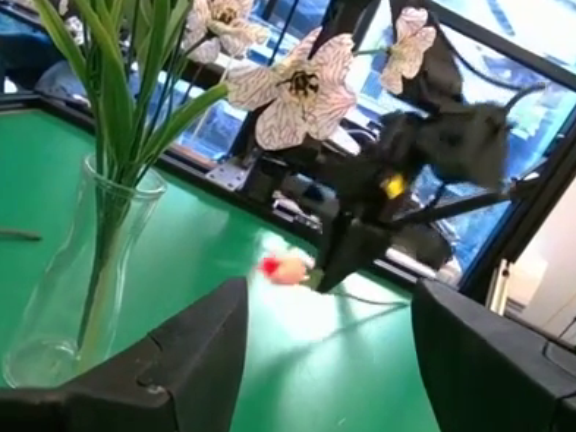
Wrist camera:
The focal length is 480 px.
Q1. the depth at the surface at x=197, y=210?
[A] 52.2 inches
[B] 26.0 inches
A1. B

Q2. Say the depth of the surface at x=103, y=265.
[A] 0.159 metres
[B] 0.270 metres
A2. B

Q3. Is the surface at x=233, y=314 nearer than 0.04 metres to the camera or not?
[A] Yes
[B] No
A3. B

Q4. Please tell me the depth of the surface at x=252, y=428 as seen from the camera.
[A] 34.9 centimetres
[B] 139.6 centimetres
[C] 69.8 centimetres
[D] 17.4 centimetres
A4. A

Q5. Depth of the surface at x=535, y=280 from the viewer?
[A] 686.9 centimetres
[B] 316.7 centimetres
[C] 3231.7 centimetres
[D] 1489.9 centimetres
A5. B

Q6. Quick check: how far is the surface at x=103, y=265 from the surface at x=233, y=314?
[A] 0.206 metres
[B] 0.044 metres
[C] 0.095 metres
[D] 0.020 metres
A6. A

